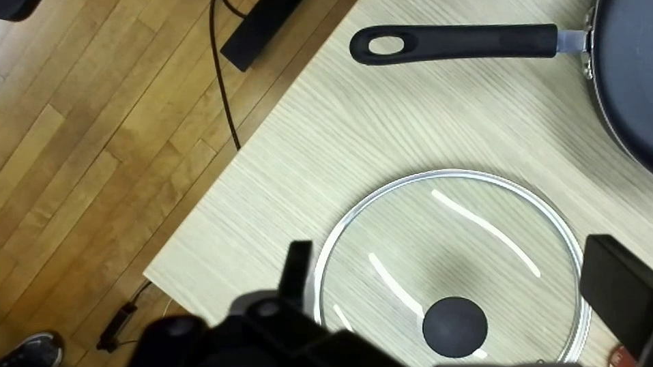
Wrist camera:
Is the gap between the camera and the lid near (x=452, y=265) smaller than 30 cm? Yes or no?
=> no
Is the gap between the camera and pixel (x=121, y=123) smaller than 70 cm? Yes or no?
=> no
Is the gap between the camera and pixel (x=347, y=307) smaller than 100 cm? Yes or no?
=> yes
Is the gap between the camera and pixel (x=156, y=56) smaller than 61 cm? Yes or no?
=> no
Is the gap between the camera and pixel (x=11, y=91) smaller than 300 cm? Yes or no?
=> yes
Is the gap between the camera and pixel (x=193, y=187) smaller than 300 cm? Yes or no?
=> yes
